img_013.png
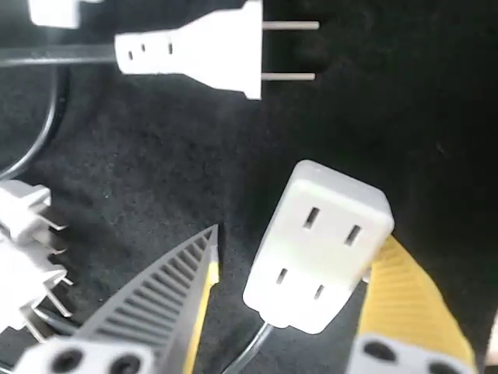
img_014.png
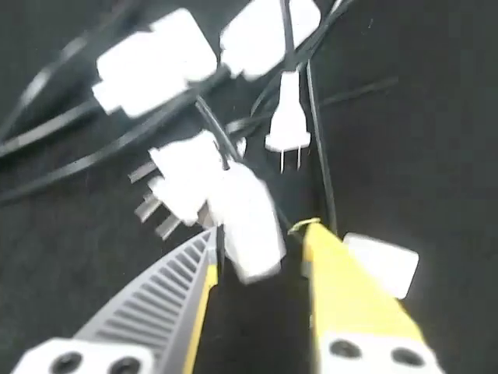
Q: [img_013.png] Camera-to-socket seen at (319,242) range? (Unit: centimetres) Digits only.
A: 9
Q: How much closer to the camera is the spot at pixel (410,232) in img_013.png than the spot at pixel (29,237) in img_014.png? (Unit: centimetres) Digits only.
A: 5
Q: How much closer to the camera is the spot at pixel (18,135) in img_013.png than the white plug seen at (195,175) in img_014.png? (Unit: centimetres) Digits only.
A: 3
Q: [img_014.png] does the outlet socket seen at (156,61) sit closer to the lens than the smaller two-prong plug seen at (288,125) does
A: Yes.
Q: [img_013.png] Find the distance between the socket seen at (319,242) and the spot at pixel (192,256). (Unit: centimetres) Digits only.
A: 4
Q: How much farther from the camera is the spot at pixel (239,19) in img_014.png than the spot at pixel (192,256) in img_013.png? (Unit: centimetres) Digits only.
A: 7
